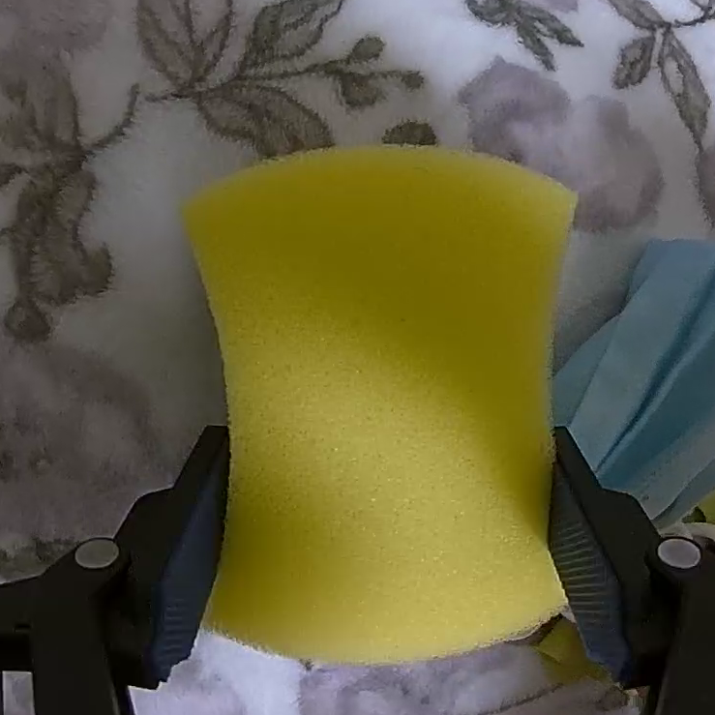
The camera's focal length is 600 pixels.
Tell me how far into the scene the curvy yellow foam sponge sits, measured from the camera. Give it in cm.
10.1 cm.

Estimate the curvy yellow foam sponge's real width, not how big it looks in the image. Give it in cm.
5.7 cm.

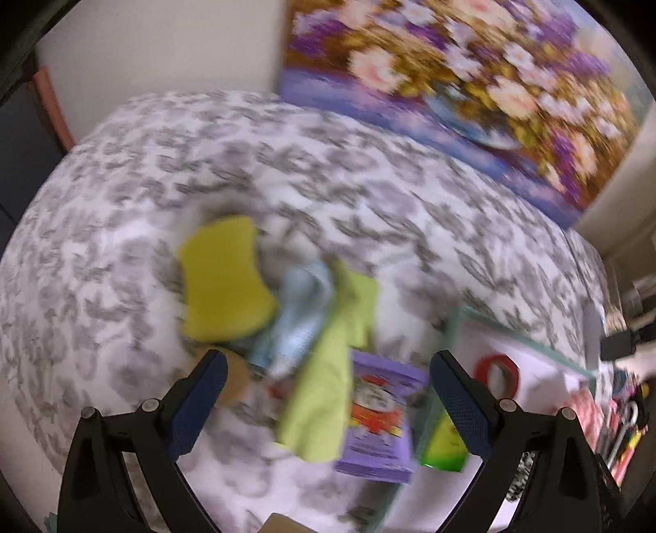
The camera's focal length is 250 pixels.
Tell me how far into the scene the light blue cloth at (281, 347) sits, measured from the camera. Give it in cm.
16.2 cm.

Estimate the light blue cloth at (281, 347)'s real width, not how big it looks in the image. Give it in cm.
3.0 cm.

